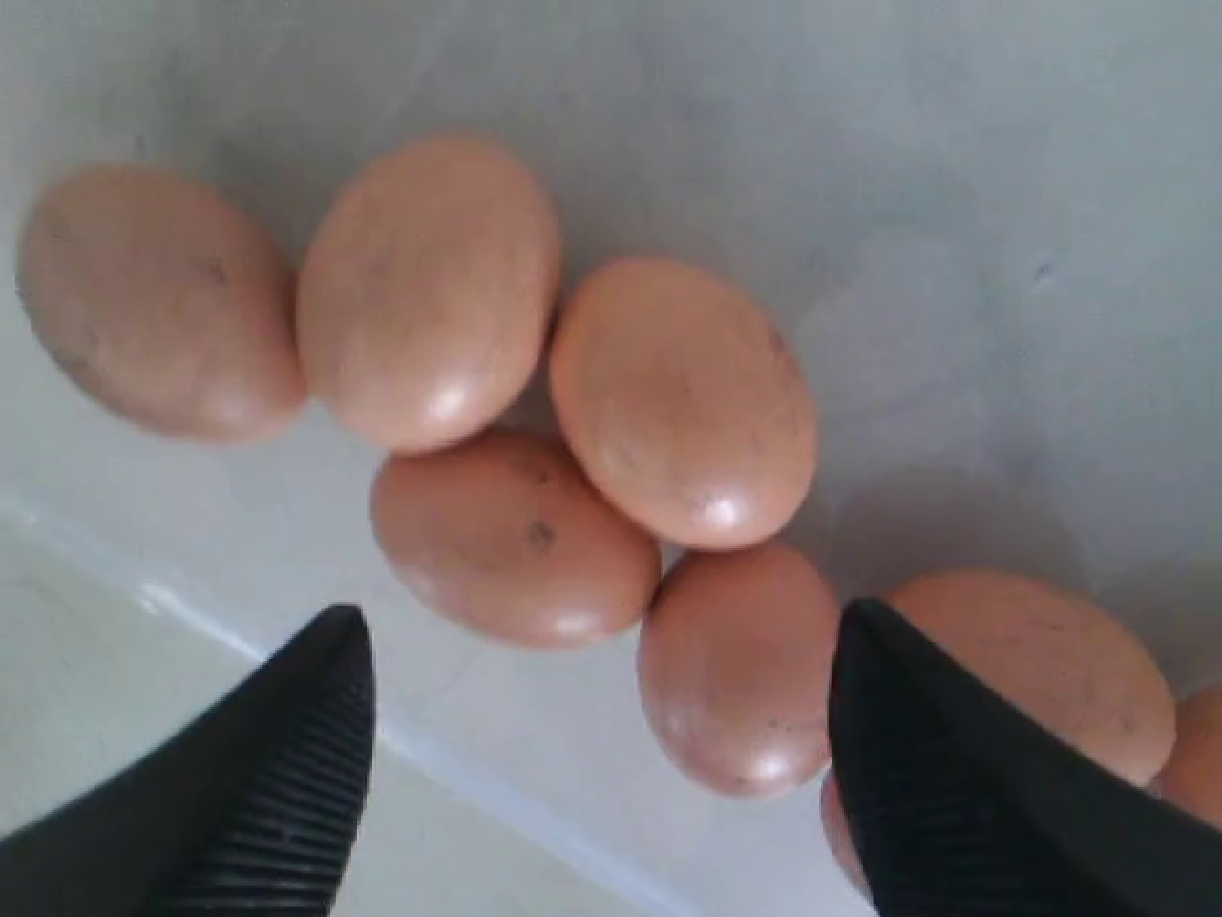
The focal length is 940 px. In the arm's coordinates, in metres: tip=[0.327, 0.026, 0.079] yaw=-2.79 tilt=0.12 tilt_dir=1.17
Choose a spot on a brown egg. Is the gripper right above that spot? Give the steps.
Brown egg: at (684, 405)
Going straight down, the gripper lands at: (623, 504)
Error right in the image: about 0.009 m
Error up in the image: about 0.020 m
Image right, in the arm's axes = (cos(yaw), sin(yaw)) = (cos(-2.79), sin(-2.79)) = (-0.939, -0.344)
Image up, in the arm's axes = (-sin(yaw), cos(yaw)) = (0.344, -0.939)
Move = error right * image right + error up * image up = 0.009 * (-0.939, -0.344) + 0.020 * (0.344, -0.939) = (-0.002, -0.022) m
New position = tip + move = (0.327, 0.026) + (-0.002, -0.022) = (0.325, 0.004) m
Distance to move = sqrt((-0.002)^2 + (-0.022)^2) = 0.022 m
Lined up (within 0.02 m)? 0.022 >= 0.02, so no
